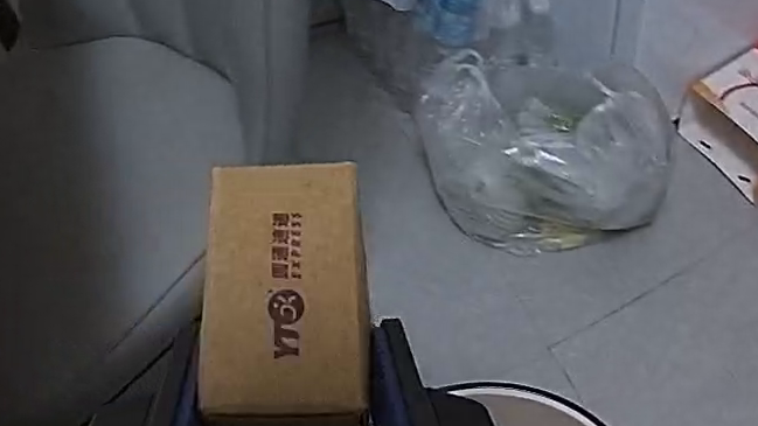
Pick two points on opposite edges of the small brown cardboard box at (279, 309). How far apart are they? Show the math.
True size ≈ 2.6 cm
Endpoints: (203, 307), (369, 312)
Size in the image = √((369 − 203)² + (312 − 307)²) = 166 px
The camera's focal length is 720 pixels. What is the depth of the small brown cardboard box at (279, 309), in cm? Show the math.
Distance from the camera = focal length × true size / size in the image = 720 × 2.6 / 166 = 11.3 cm
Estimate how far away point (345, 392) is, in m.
0.10
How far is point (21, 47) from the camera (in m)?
0.83
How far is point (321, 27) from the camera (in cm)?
145.2
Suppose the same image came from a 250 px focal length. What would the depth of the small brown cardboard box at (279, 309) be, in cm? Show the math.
Distance from the camera = focal length × true size / size in the image = 250 × 2.6 / 166 = 3.9 cm
